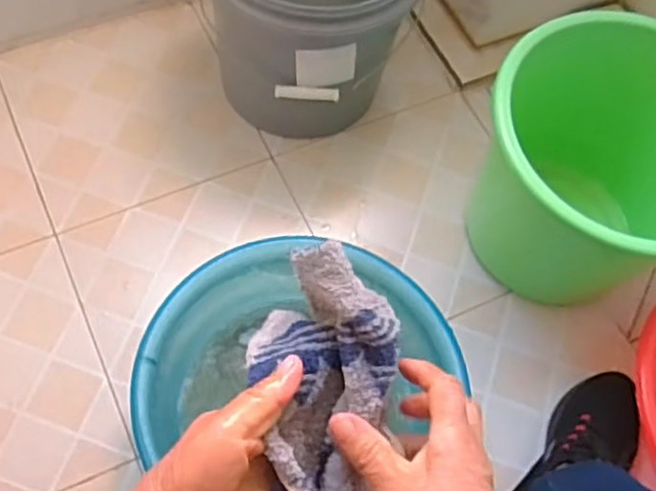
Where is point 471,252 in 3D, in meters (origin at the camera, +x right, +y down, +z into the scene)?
(0.179, 0.009, 0.927)

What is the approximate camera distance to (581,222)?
2.287 feet

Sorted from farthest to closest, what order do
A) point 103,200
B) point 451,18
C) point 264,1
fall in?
point 451,18 → point 103,200 → point 264,1

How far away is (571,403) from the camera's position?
2.661ft

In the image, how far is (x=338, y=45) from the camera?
79.2cm

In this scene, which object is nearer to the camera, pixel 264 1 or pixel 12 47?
pixel 264 1

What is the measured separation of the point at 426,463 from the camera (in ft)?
1.355

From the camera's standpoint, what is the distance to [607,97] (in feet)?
2.846

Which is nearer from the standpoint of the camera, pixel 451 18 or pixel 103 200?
pixel 103 200

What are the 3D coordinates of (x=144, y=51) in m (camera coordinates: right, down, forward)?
(-0.258, -0.272, 0.996)

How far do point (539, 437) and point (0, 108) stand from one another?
0.799m

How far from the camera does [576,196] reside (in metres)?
0.984

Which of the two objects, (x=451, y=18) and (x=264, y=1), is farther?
(x=451, y=18)

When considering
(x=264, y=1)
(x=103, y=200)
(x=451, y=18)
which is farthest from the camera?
(x=451, y=18)

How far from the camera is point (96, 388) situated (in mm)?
815

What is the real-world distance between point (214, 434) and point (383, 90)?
2.324ft

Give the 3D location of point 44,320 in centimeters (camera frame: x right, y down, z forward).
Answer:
(-33.6, 8.9, 83.9)

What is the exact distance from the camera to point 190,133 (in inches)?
37.82

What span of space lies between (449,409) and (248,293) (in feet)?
1.557

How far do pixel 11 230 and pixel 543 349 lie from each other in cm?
67.2

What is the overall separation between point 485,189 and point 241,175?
313 millimetres

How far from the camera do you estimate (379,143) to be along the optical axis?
98.3 cm

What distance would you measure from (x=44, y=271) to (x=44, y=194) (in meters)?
0.109
